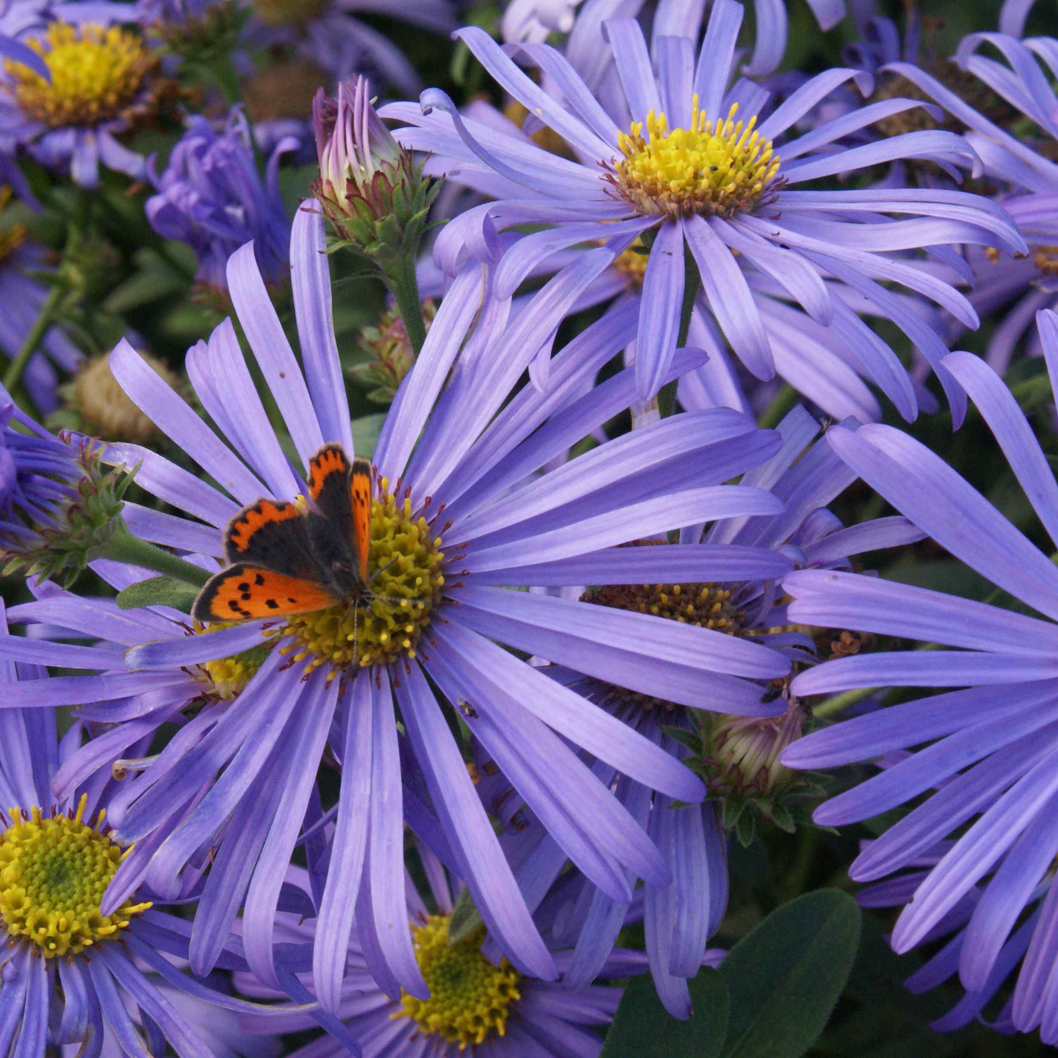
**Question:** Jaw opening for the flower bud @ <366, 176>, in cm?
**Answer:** 0.9cm

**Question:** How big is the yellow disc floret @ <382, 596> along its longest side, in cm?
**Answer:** 1.5cm

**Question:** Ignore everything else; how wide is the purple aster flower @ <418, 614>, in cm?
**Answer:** 6.1cm

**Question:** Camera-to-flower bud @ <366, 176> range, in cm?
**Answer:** 17.5cm

